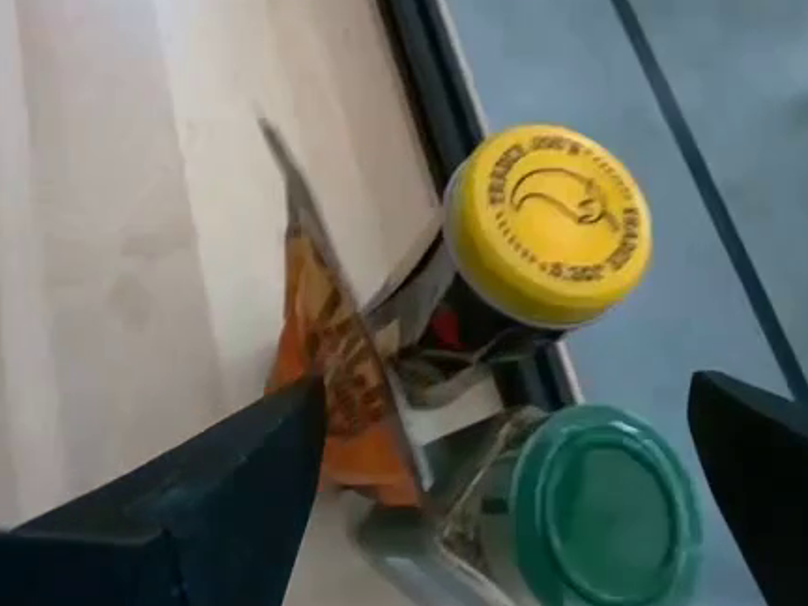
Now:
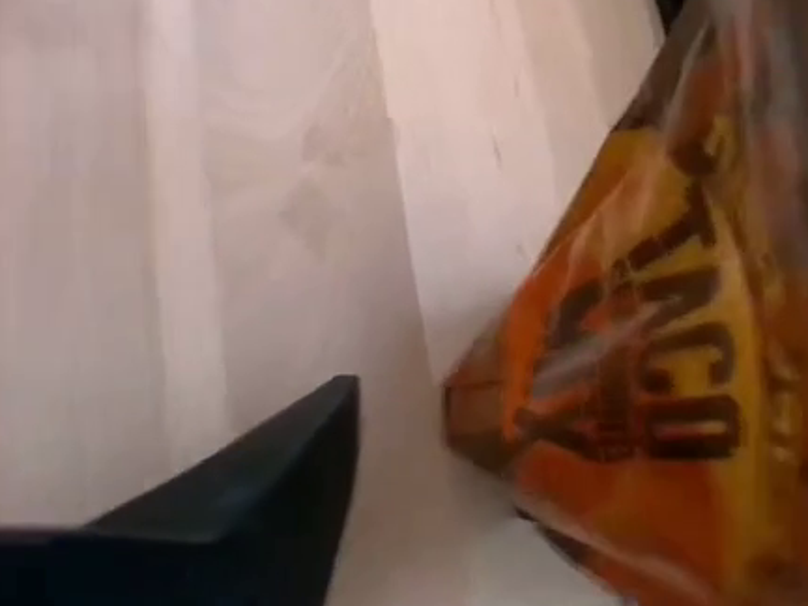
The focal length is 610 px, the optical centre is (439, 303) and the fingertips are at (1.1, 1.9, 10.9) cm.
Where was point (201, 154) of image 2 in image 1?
[39, 259]
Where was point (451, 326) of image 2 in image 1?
[242, 367]
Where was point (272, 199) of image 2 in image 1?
[98, 291]
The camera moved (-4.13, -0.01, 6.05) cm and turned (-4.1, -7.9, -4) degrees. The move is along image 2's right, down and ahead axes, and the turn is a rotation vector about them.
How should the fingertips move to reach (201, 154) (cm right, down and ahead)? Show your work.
In image 1: (39, 259)
Lens distortion: small
Without the rotation = (39, 259) rotated by (4.1, 7.9, 4) degrees = (152, 196)
Disparity in x = 152 - 201 = -49 px
Pixels from centre = 152 - 439 = -287 px
Depth = (focal length · move right - pixels from centre · move ahead) / disparity = (610 · (-4.13) - (-287) · 6.05) / (-49) = (-2519.3 - (-1736.35)) / (-49) = -782.95 / (-49) = 16.0 cm
Right of the camera = (x - centre x) · depth / focal length = (201 - 439) · 16.0 / 610 = -6.2 cm
Down from the camera = (y - centre y) · depth / focal length = (154 - 303) · 16.0 / 610 = -3.9 cm
Offset = (right, down, depth) - fingertips = (-6.2, -3.9, 16.0) - (1.1, 1.9, 10.9) = (-7.3, -5.8, 5.1) cm
Would closing now pinch that exact spot? no
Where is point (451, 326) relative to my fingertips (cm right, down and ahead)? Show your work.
In image 1: (242, 367)
Lens distortion: small
Without the rotation = (242, 367) rotated by (4.1, 7.9, 4) degrees = (330, 311)
Disparity in x = 330 - 451 = -121 px
Pixels from centre = 330 - 439 = -109 px
Depth = (focal length · move right - pixels from centre · move ahead) / disparity = (610 · (-4.13) - (-109) · 6.05) / (-121) = (-2519.3 - (-659.45)) / (-121) = -1859.85 / (-121) = 15.4 cm
Right of the camera = (x - centre x) · depth / focal length = (451 - 439) · 15.4 / 610 = 0.3 cm
Down from the camera = (y - centre y) · depth / focal length = (326 - 303) · 15.4 / 610 = 0.6 cm
Offset = (right, down, depth) - fingertips = (0.3, 0.6, 15.4) - (1.1, 1.9, 10.9) = (-0.8, -1.3, 4.5) cm
Would closing now pinch that exact spot? no
